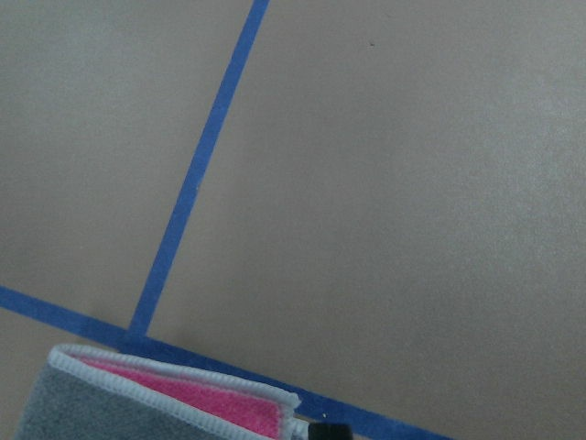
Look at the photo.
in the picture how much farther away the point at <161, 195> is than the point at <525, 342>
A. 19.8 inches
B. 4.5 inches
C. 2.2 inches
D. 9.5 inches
C
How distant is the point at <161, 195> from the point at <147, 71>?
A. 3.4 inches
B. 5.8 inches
A
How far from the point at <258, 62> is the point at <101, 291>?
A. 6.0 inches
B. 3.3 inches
A
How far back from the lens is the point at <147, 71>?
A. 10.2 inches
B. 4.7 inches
A
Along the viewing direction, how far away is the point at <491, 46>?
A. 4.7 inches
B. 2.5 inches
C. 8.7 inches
C
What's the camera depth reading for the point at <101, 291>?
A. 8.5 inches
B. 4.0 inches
A
